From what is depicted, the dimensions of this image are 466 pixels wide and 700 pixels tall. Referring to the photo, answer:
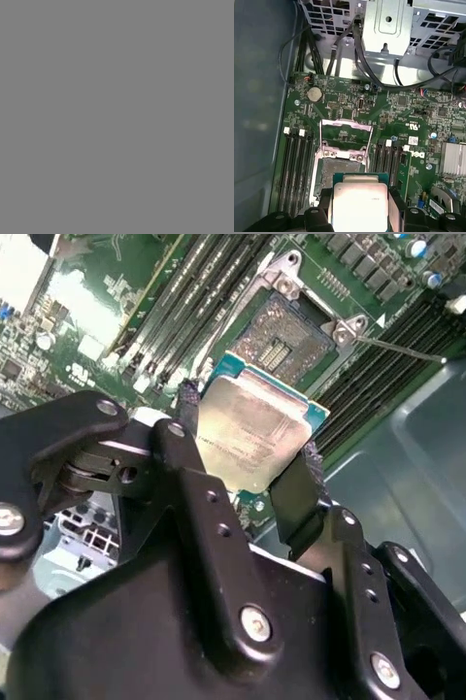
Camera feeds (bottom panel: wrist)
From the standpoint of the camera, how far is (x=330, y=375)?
0.831ft

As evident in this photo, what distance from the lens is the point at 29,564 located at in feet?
0.200

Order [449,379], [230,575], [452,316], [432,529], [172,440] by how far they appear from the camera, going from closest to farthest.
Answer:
1. [230,575]
2. [172,440]
3. [432,529]
4. [452,316]
5. [449,379]

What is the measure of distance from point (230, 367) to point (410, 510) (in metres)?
0.140

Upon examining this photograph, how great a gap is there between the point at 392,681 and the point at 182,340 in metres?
0.213

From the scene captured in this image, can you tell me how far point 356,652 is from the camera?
0.070 metres

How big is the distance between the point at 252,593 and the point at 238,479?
3.54 inches

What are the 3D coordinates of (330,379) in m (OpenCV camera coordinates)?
(0.064, -0.058, 0.255)

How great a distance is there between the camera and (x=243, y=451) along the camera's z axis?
148 mm

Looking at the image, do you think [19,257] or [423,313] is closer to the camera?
[19,257]

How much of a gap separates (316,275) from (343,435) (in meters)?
0.108

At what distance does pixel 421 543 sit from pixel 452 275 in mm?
152

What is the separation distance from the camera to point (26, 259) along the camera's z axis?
0.204 meters

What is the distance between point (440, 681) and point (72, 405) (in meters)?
0.108

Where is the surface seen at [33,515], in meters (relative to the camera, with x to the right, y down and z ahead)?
(-0.034, 0.008, 0.063)

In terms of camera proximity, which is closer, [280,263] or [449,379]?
[280,263]

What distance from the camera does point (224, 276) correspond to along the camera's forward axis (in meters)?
0.218

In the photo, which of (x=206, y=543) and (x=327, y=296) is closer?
(x=206, y=543)

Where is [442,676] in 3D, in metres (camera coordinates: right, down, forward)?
(0.047, 0.047, 0.089)

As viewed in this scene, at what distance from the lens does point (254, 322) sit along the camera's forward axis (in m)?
0.232

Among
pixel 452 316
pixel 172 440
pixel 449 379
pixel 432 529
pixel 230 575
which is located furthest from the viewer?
pixel 449 379

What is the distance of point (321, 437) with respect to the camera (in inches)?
10.90

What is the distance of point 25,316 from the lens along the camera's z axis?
0.228 meters
